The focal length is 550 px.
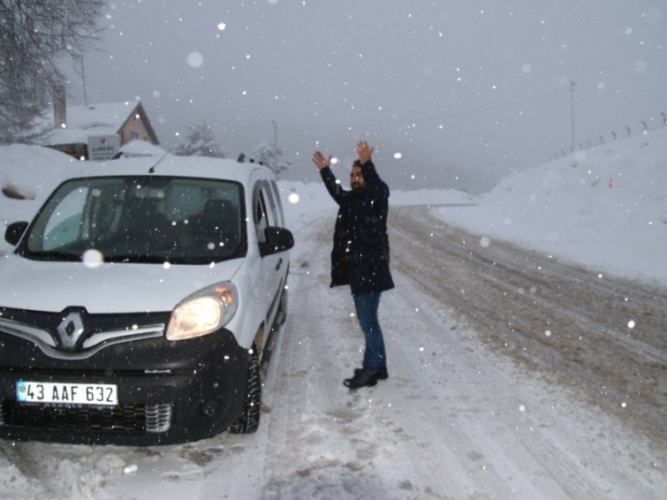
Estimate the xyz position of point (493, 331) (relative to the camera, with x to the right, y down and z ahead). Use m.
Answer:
(1.82, 0.93, 6.16)

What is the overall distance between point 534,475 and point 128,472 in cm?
237

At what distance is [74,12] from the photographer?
430 inches

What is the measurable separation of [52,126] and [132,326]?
64.1 ft

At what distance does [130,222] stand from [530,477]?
335 cm

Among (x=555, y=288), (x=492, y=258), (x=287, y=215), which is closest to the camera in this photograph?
(x=555, y=288)

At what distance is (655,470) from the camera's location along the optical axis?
127 inches

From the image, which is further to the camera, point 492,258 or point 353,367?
point 492,258

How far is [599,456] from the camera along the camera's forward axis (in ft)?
11.1

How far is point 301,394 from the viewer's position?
4.40m

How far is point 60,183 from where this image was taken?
471cm

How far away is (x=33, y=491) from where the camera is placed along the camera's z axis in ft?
9.59

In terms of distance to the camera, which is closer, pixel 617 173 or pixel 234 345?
pixel 234 345

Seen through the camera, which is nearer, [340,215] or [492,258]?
[340,215]

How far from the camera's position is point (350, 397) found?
14.3ft

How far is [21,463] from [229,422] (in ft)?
4.17

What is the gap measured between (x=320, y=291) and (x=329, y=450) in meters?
5.11

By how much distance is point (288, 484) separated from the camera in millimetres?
3067

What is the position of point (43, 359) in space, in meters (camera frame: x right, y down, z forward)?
(-1.58, 0.59, 3.00)

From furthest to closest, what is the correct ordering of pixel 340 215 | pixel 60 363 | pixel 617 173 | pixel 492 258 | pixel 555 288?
1. pixel 617 173
2. pixel 492 258
3. pixel 555 288
4. pixel 340 215
5. pixel 60 363

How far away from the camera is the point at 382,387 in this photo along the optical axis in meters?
4.60

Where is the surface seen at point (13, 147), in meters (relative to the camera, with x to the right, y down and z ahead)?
(-8.70, -2.78, 14.98)

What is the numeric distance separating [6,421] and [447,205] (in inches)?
1433
